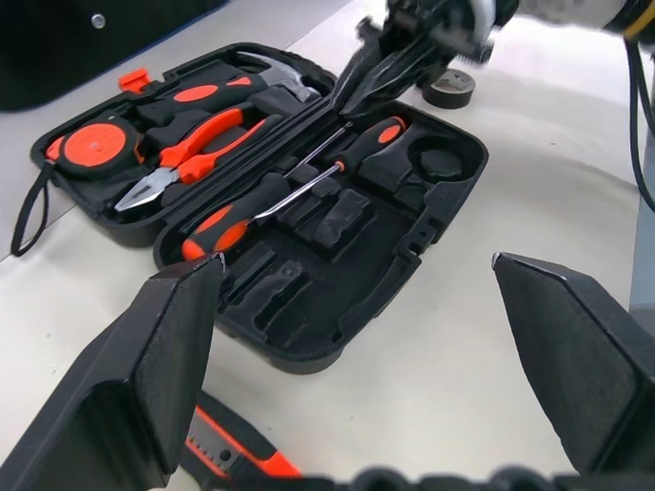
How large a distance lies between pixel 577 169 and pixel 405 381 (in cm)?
25.8

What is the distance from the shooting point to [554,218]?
0.314 meters

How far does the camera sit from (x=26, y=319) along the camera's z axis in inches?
9.61

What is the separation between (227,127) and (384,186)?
141 millimetres

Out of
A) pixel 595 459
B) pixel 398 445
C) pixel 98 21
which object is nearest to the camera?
pixel 595 459

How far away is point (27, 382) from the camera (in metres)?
0.223

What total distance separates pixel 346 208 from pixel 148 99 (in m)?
0.206

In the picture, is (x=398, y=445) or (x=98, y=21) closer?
(x=398, y=445)

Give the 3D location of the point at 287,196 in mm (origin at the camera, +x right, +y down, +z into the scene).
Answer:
(-29, -37, 289)

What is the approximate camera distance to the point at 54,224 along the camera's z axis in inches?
11.36

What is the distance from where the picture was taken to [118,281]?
0.262 metres

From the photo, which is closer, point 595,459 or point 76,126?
point 595,459

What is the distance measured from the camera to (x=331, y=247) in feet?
0.876

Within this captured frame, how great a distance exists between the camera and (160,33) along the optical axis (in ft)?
1.509

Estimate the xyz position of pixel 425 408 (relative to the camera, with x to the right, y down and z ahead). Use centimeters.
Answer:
(5.4, 8.9, 22.2)

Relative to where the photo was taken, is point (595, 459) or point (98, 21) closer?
point (595, 459)

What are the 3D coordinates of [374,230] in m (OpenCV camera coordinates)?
(0.033, -0.012, 0.288)

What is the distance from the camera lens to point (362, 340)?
0.805 ft

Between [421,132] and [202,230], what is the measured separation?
0.646ft

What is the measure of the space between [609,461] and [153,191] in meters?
0.285

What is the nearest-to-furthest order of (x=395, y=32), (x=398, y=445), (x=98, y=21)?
(x=398, y=445) → (x=395, y=32) → (x=98, y=21)

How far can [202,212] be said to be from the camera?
27.4cm

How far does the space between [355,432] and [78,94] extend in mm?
406
